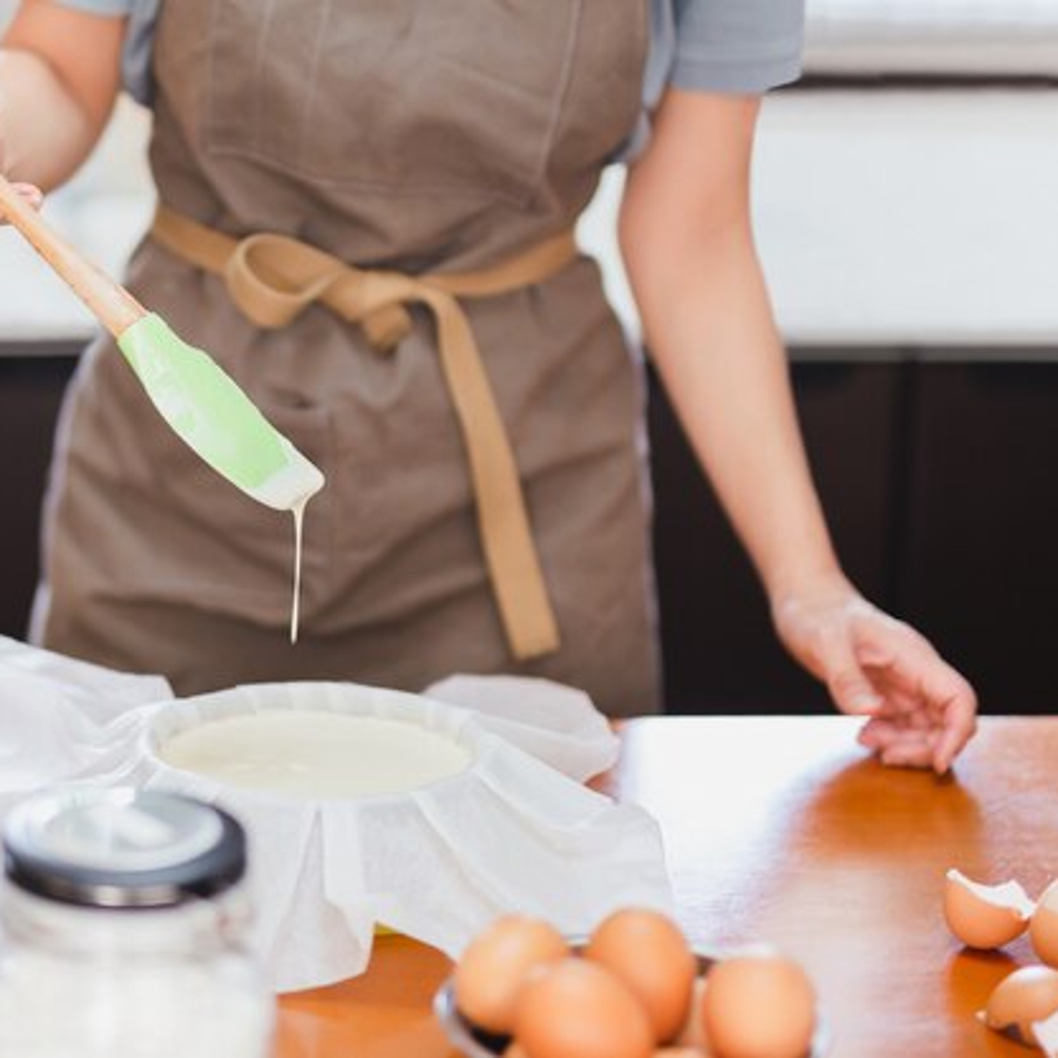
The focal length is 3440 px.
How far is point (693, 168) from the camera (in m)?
2.130
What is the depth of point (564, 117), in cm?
205.0
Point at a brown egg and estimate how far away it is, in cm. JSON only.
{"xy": [648, 965], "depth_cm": 139.8}
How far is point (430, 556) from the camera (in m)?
2.105
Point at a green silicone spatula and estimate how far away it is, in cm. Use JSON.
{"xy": [128, 318], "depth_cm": 160.3}
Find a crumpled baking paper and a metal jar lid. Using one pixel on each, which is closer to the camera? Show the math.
Crumpled baking paper: pixel (298, 841), depth ≈ 152.4 cm
Metal jar lid: pixel (123, 848), depth ≈ 129.4 cm
Depths: 129.4 < 152.4
Closer: metal jar lid
